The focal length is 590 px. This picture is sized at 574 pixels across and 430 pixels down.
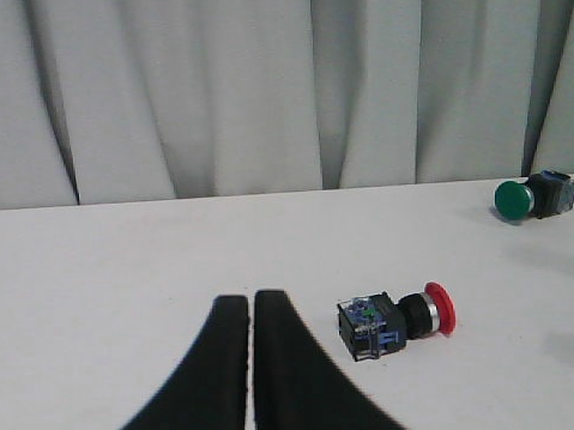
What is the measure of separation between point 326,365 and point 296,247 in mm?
490

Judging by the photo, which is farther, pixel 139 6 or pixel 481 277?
pixel 139 6

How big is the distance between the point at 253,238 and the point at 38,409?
260mm

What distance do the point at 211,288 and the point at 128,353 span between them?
10.0cm

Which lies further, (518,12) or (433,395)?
(518,12)

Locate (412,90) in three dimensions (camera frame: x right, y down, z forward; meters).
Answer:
(0.128, -0.127, 0.599)

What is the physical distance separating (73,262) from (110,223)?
8.2 cm

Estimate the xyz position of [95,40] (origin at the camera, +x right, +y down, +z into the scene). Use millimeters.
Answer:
(-182, -166, 548)

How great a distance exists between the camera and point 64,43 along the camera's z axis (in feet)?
1.793

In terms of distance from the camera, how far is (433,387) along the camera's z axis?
0.401 meters

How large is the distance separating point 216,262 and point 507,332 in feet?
0.861

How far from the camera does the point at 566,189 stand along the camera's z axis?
56.8cm

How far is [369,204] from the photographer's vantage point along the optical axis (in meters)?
0.651

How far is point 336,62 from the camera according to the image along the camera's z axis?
1.955 feet

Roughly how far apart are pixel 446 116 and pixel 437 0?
11.9cm

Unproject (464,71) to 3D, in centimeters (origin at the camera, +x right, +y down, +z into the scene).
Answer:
(17.8, -14.5, 59.6)

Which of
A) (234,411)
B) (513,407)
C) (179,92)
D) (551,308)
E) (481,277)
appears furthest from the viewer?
(179,92)

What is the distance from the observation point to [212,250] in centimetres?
58.5

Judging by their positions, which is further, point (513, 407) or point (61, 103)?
point (61, 103)

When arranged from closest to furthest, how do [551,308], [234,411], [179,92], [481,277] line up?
[234,411], [551,308], [481,277], [179,92]

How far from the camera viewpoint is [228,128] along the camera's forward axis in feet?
1.993

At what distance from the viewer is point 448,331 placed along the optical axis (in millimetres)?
427

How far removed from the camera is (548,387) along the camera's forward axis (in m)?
0.392
